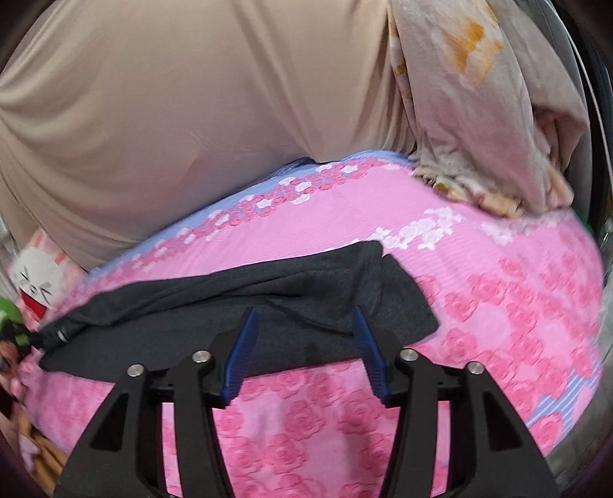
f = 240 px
Estimate the distance between the camera and the spot at x=356, y=401.
Answer: About 14.6 cm
Estimate the distance between the camera and the spot at x=200, y=143.
Answer: About 47.1 cm
Estimate the distance between the camera and the spot at x=392, y=275.
Answer: About 22.5 cm
Estimate the distance between the camera and the spot at x=181, y=206.
Answer: About 58.9 cm
